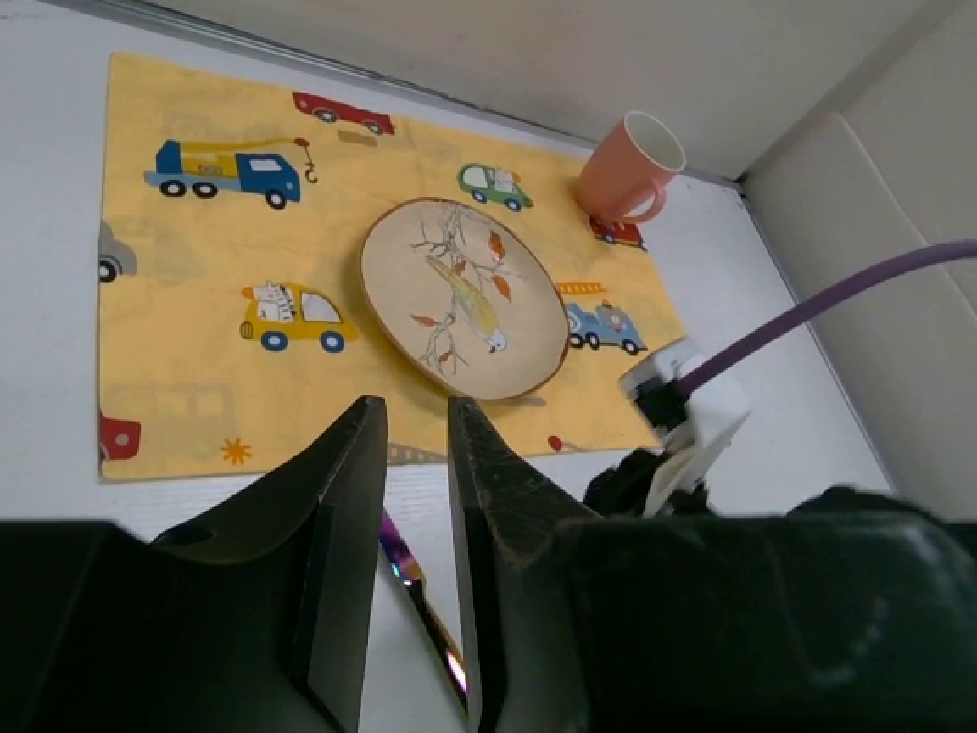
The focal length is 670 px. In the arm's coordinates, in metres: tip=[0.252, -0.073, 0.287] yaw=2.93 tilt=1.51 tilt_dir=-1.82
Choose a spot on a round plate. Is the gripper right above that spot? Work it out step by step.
Round plate: pixel (465, 301)
Going straight down, the gripper lands at: (195, 634)
Error right in the image ≈ 0.170 m
Error up in the image ≈ 0.279 m
Image right, in the arm's axes = (cos(yaw), sin(yaw)) = (cos(2.93), sin(2.93)) = (-0.978, 0.210)
Image up, in the arm's axes = (-sin(yaw), cos(yaw)) = (-0.210, -0.978)
Move = error right · image right + error up · image up = 0.170 · (-0.978, 0.210) + 0.279 · (-0.210, -0.978) = (-0.225, -0.237) m
Target = tip + move = (0.252, -0.073) + (-0.225, -0.237) = (0.027, -0.310) m
Distance to move = √((-0.225)² + (-0.237)²) = 0.327 m
Lined up (within 0.02 m)? 0.327 ≥ 0.02, so no
